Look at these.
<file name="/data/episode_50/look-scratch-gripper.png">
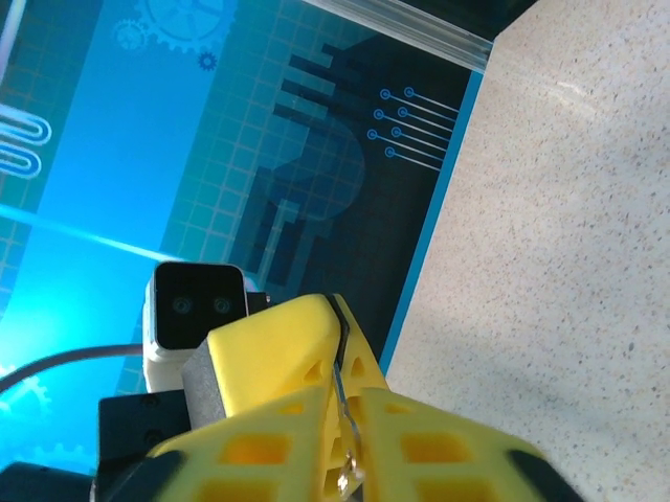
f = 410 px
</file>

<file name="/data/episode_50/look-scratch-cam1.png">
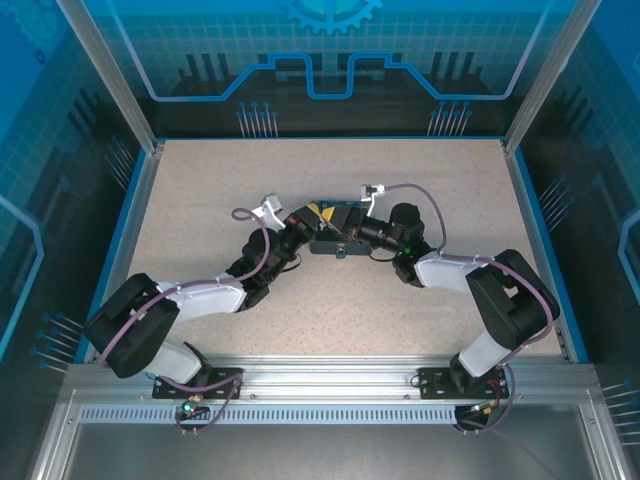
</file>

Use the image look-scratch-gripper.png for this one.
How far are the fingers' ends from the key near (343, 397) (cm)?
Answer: roughly 1.0 cm
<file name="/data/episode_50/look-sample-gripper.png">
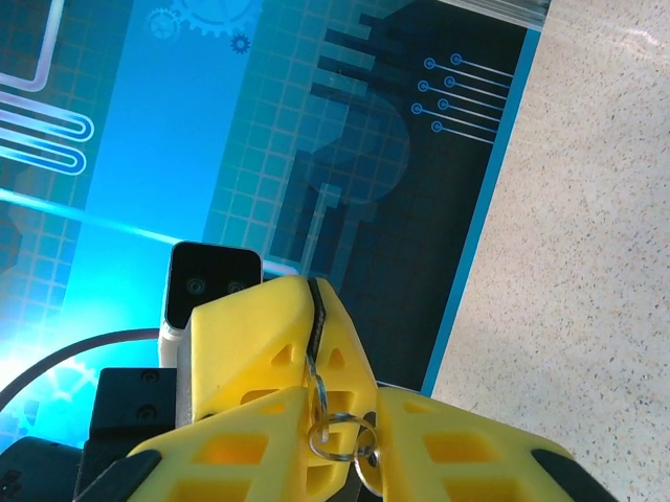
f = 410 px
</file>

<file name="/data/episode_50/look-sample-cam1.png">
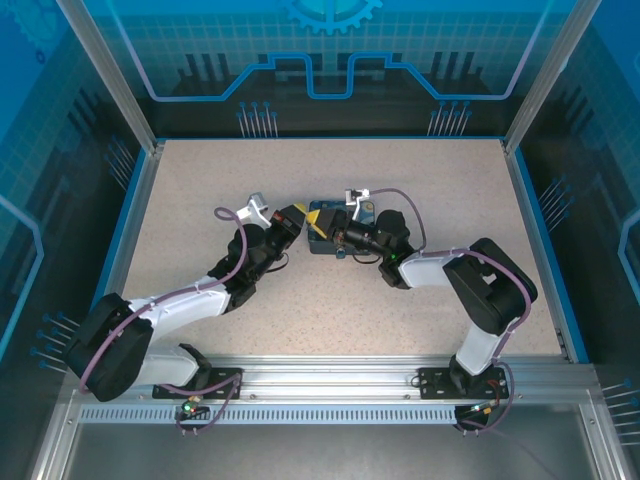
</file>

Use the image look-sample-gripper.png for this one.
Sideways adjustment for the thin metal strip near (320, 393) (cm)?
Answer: left: 0.5 cm
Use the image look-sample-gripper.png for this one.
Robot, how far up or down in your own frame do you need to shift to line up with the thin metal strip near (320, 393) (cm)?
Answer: up: 0.3 cm
